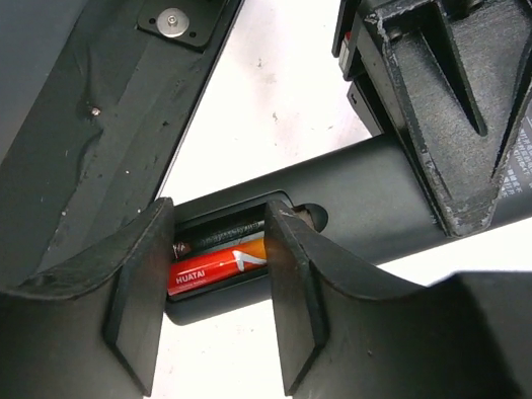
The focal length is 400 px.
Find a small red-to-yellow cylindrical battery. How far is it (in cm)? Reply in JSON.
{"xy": [191, 273], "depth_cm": 14.6}
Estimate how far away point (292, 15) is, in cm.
37.2
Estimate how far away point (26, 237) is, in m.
0.319
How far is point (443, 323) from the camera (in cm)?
4.0
